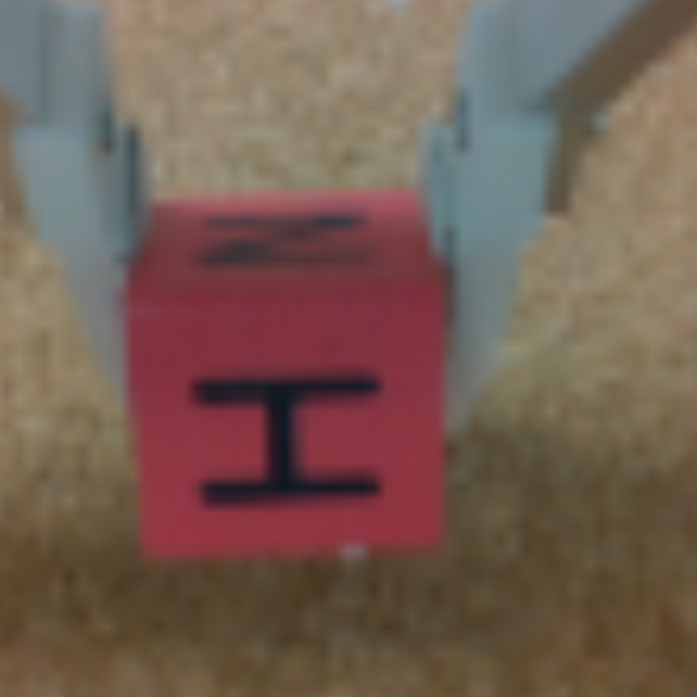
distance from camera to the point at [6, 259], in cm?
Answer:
23.4
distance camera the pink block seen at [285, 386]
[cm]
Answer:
15.3
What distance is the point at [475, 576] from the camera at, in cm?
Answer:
17.8
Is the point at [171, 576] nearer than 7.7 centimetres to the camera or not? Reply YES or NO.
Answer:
NO
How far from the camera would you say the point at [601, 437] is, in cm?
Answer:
19.4
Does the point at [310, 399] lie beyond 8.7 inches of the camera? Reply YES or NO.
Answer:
NO
